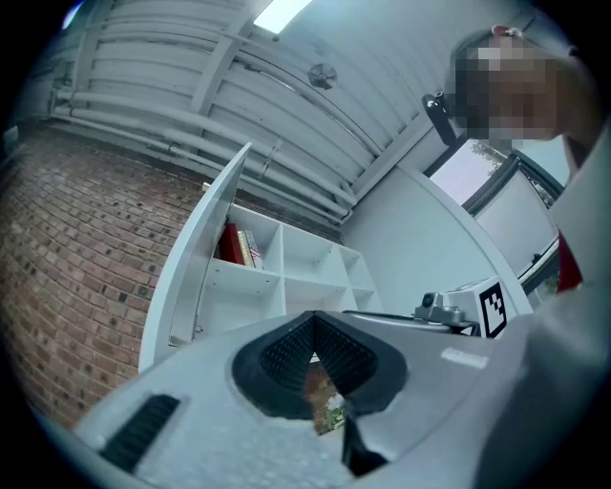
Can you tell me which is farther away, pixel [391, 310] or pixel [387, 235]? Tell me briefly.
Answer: Pixel [387, 235] is the more distant one.
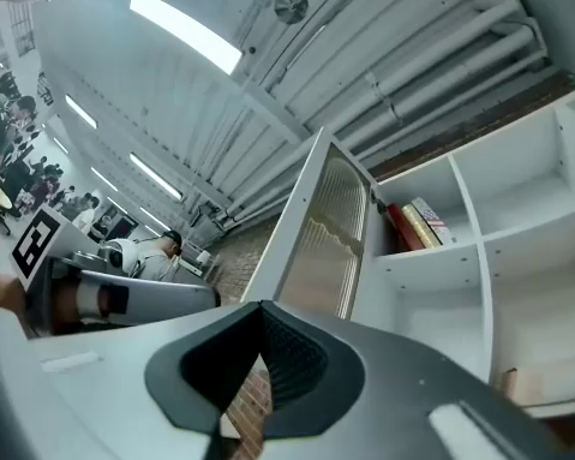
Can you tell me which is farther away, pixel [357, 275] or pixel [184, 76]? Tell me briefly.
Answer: Pixel [184, 76] is the more distant one.
